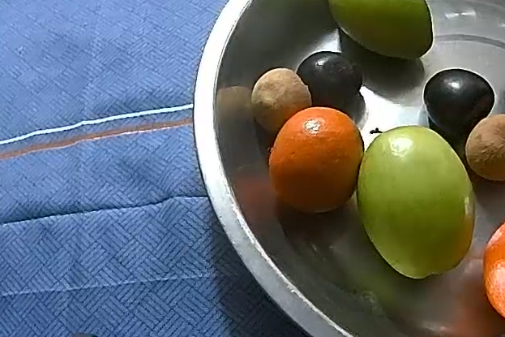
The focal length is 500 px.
Do you know how wide the green apple at <415, 189> is?
A) 3.9 cm
B) 7.9 cm
Answer: A
Report the depth value at the green apple at <415, 189>.
A) 7.8 cm
B) 3.9 cm
C) 2.0 cm
D) 15.5 cm
Answer: D
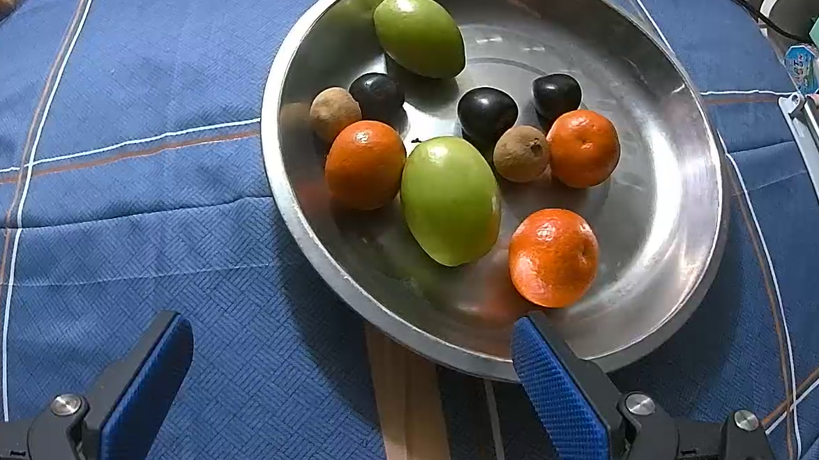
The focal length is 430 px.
Report the depth value at the steel bowl.
A) 10.7 cm
B) 51.5 cm
C) 23.5 cm
D) 113.0 cm
Answer: C
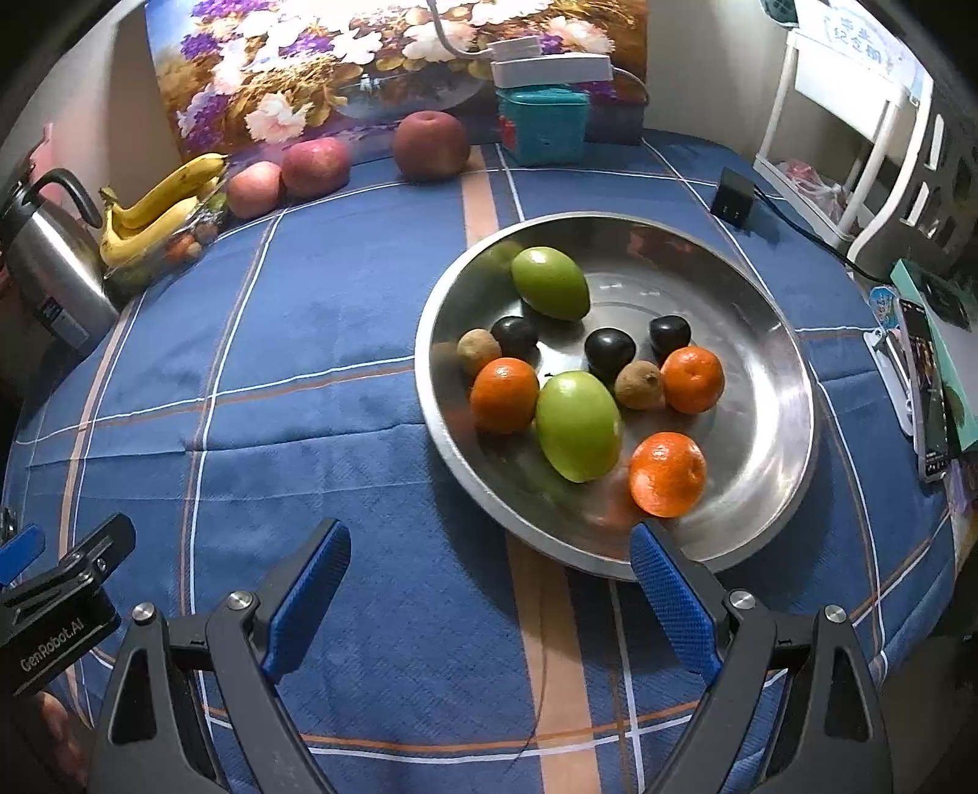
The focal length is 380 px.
Report the depth value at the small brown fruit at <640, 389>.
A) 18.1 cm
B) 36.7 cm
Answer: A
